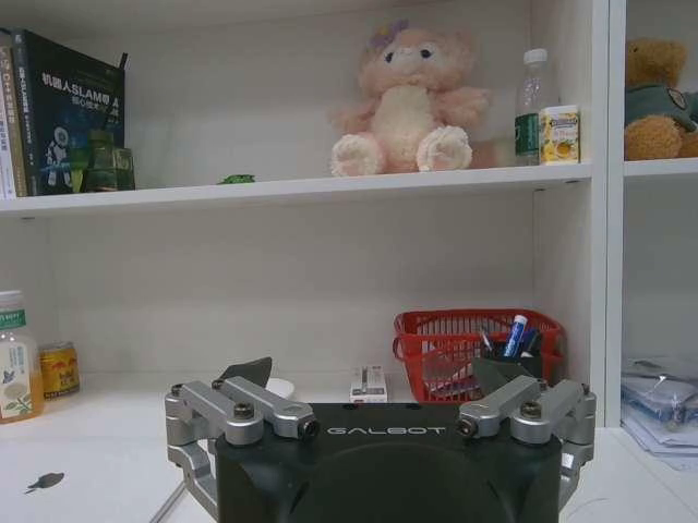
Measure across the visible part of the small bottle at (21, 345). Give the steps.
Actual size ≈ 19.8 cm
Endpoints: (21, 294), (21, 420)
Apparent size = 420 - 294 = 126 px
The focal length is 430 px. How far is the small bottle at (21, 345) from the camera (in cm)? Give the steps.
Distance from the camera = focal length · actual size / apparent size = 430 · 19.8 / 126 = 67.6 cm
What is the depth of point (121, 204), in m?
0.618
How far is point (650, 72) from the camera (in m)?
0.640
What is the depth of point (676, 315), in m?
0.772
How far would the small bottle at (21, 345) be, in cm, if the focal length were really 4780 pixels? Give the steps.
Distance from the camera = focal length · actual size / apparent size = 4780 · 19.8 / 126 = 751.1 cm
